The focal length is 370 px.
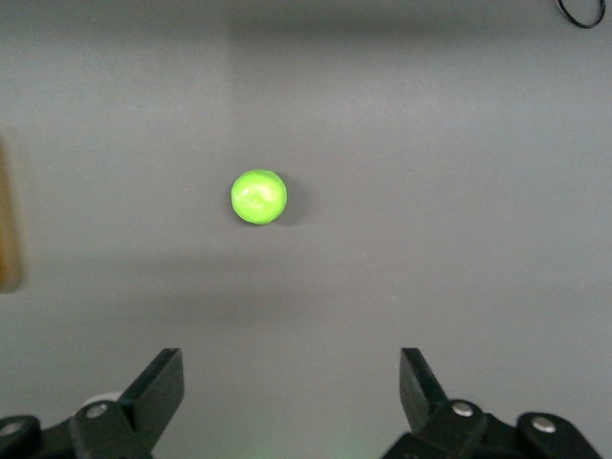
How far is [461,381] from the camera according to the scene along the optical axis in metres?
0.630

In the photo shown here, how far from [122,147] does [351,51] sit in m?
0.363

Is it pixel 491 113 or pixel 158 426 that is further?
pixel 491 113

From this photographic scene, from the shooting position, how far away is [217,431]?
2.142 feet

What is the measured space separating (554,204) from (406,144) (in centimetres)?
24.9

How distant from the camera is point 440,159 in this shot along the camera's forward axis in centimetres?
55.1

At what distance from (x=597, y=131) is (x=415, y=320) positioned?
0.393 metres

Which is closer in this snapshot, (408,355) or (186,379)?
(408,355)

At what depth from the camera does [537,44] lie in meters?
0.519

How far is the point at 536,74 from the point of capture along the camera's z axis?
526 millimetres

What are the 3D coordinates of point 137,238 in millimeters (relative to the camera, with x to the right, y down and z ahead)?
(-269, 12, 578)

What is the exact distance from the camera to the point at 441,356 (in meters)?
0.620

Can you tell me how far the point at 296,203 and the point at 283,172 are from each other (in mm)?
50

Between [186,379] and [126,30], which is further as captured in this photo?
[186,379]

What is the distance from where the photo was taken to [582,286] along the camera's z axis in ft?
1.945

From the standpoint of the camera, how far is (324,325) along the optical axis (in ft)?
1.996

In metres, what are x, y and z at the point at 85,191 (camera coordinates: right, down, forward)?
(-0.342, -0.060, 0.563)
